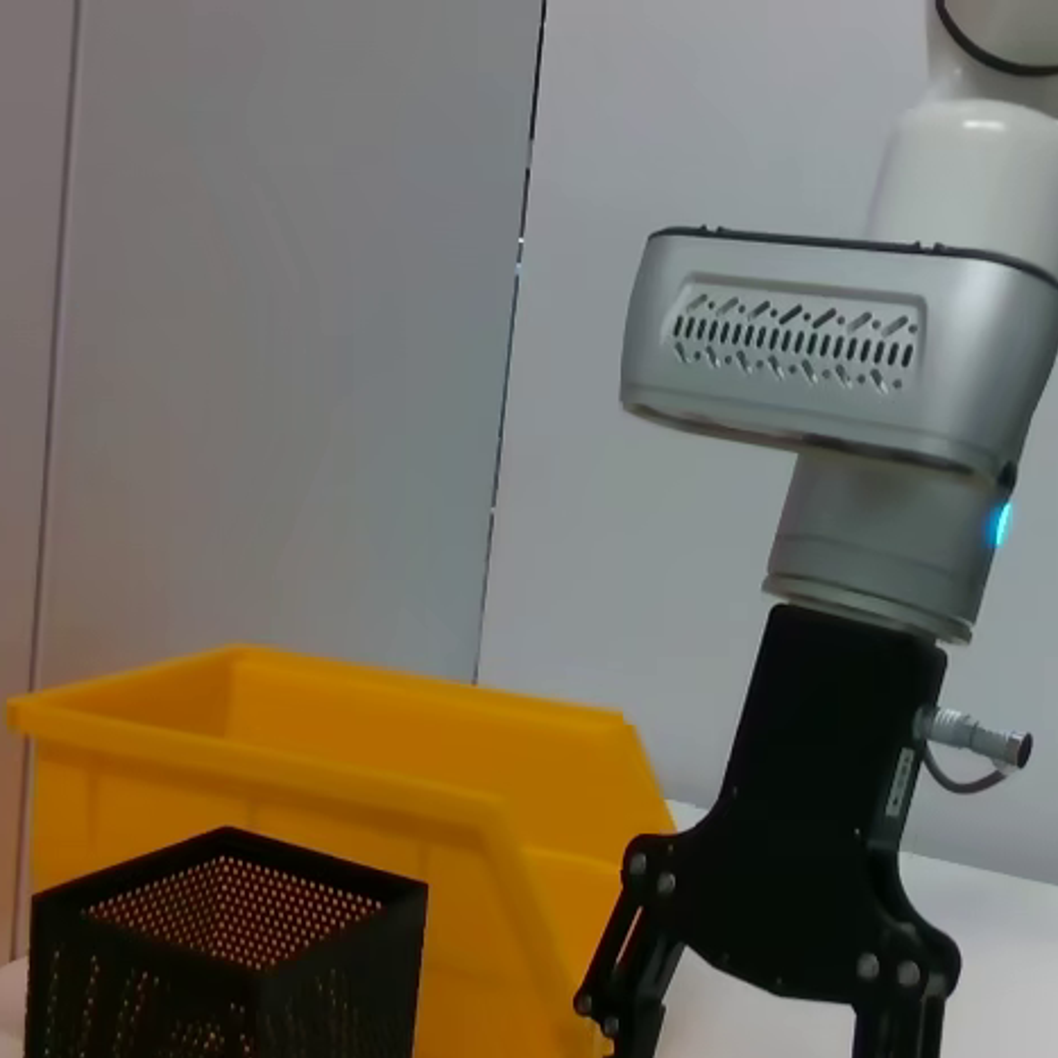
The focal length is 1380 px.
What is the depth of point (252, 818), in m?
0.456
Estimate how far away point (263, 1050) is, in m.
0.319
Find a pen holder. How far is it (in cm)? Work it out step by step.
Pixel: (218, 963)
Endpoints: (30, 958), (422, 958)
Apparent size = 422 - 30 = 392 px
Physical size ~ 9.7 cm
Distance = focal length * physical size / apparent size = 1380 * 9.7 / 392 = 34.1 cm
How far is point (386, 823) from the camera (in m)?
0.439
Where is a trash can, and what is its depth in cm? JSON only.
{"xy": [352, 771], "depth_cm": 43.7}
